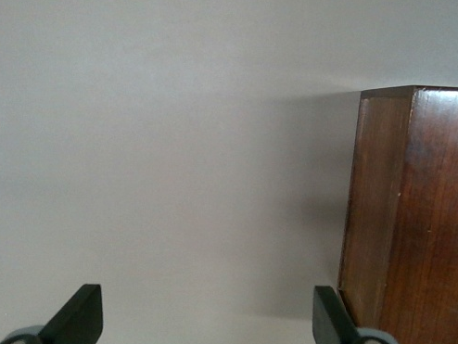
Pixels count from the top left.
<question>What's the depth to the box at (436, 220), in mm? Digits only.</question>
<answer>381</answer>
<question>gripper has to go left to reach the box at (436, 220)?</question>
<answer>No</answer>
